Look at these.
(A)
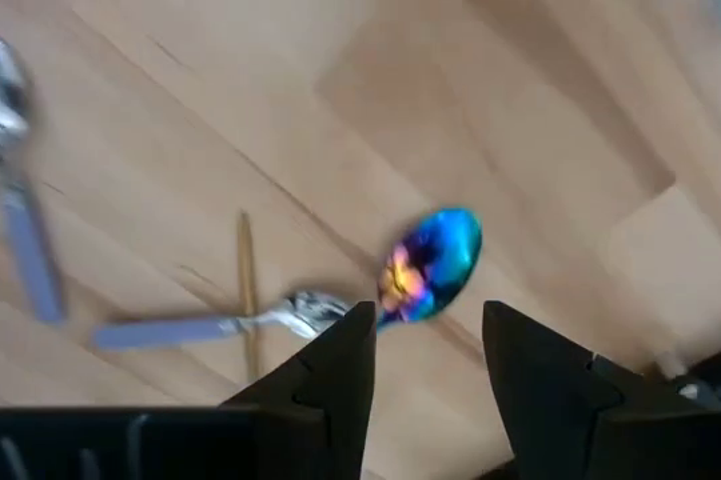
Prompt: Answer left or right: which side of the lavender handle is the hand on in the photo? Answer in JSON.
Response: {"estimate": "right"}

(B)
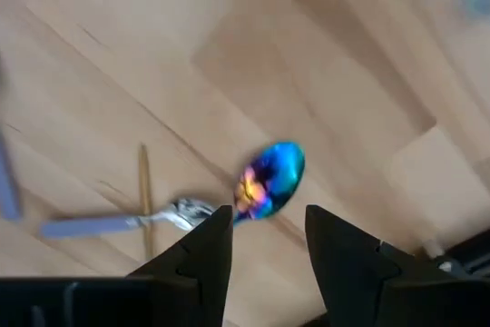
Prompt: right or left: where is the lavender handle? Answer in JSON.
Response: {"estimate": "left"}

